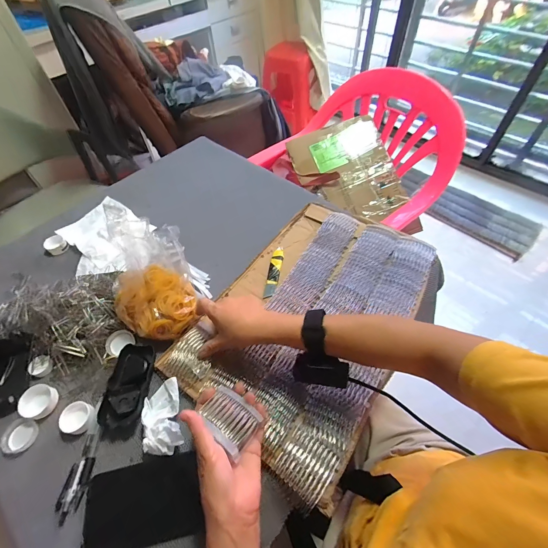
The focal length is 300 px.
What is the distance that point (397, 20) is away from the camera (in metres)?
1.654

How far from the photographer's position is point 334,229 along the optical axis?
569 mm

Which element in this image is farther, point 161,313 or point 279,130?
point 279,130

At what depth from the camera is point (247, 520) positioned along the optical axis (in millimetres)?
285

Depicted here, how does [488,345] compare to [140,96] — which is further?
[140,96]

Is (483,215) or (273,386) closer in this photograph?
(273,386)

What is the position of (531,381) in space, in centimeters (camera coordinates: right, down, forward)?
(19.9, 8.3, 22.8)

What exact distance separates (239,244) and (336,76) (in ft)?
6.849

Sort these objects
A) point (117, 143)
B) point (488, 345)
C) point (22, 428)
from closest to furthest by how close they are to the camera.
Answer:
1. point (488, 345)
2. point (22, 428)
3. point (117, 143)

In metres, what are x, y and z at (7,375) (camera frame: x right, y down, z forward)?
(-0.406, 0.155, 0.450)

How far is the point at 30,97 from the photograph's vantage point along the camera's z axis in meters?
1.275

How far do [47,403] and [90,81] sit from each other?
106.9cm

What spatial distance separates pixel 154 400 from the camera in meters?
0.410

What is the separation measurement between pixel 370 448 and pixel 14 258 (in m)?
0.790

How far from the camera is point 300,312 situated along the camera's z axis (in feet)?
1.563

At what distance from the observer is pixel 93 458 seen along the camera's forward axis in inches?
14.99

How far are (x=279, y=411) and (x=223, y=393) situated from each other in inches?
3.31

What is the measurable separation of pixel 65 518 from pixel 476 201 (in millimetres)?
1958

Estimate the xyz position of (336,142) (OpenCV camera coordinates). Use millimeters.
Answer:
(208, -438, 985)

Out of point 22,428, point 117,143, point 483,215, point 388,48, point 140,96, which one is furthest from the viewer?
point 388,48

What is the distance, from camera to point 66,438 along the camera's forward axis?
0.400 m

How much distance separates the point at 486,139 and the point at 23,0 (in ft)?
8.201

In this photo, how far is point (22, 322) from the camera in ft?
1.509
